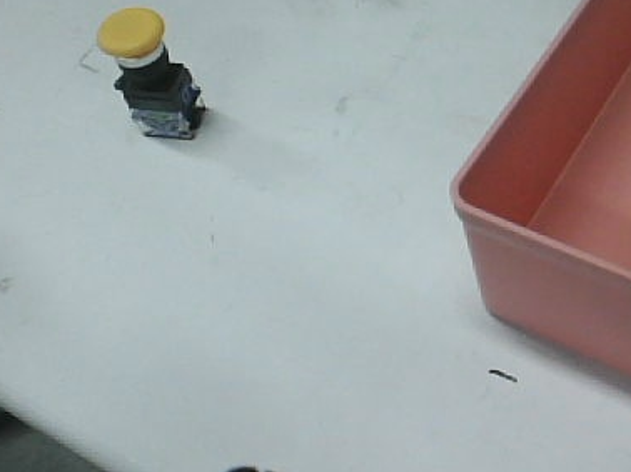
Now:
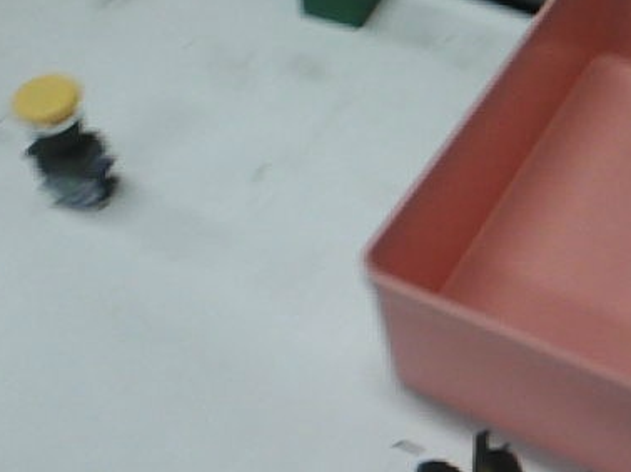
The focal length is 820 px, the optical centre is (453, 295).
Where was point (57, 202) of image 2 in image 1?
[148, 133]
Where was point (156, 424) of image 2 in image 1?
[250, 354]
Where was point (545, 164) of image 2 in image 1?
out of view
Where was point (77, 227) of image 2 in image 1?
[165, 161]
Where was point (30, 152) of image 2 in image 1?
[119, 85]
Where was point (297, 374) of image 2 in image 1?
[387, 306]
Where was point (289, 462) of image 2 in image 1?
[382, 393]
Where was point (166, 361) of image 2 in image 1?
[257, 292]
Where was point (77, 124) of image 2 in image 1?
[161, 57]
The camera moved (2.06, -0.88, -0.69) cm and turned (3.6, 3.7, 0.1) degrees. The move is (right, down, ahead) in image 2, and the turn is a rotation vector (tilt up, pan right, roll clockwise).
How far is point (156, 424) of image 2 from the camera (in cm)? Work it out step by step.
Match in image 1: (250, 354)
Lens distortion: small
Corrected for the turn = (250, 354) rotated by (-3.6, -3.7, -0.1) degrees = (191, 408)
Shift in x = 191 − 156 = 35 px
Pixels from centre = 191 − 453 = -262 px
Depth = (focal length × move right − pixels from centre × move ahead) ÷ shift = (820 × 2.06 − (-262) × (-0.69)) ÷ 35 = (1689.2 − 180.78) ÷ 35 = 1508.42 ÷ 35 = 43.1 cm
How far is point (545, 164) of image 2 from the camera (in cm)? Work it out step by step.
Match in image 1: out of view, so can't triangulate
Depth ≈ 54.2 cm
